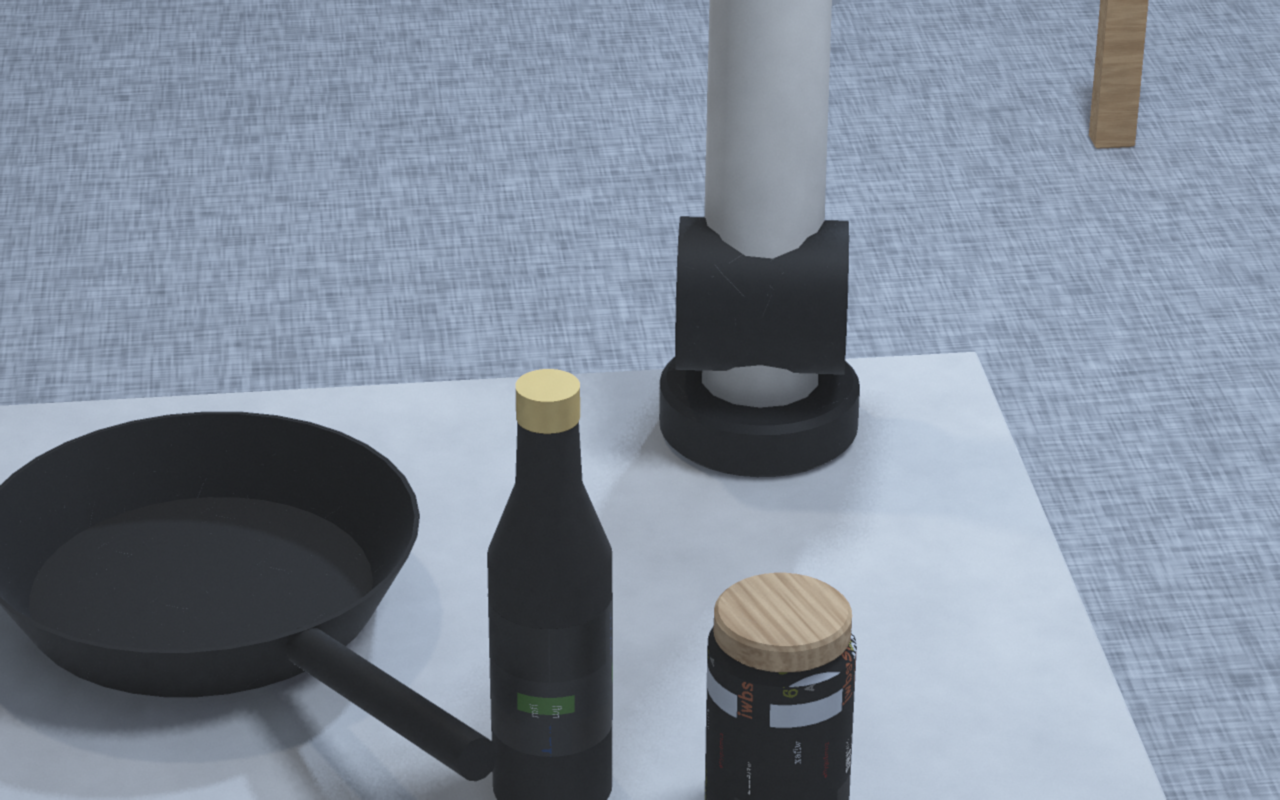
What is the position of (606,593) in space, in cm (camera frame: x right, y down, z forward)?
(-1.6, 9.2, 149.5)

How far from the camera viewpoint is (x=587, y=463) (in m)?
1.832

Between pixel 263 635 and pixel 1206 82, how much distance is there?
2.716 meters

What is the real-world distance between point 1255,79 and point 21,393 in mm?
1713

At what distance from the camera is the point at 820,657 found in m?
1.468

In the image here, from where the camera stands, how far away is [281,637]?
159.9 centimetres

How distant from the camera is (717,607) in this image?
4.885ft

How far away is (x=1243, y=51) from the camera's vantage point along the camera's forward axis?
4243 mm

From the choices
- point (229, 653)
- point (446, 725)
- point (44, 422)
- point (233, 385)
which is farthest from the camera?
point (233, 385)

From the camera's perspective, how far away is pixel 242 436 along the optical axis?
179.0 cm

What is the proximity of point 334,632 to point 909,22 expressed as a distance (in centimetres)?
281.6

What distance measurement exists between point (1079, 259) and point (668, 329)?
51.9 cm

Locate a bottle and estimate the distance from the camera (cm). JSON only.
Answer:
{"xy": [550, 611], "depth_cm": 147.9}

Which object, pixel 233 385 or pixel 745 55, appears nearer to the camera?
pixel 745 55

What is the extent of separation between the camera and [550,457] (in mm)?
1453

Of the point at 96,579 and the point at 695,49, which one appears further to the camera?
the point at 695,49

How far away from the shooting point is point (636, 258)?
12.207ft

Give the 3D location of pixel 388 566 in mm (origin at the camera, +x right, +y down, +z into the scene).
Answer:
(-136, 90, 1699)
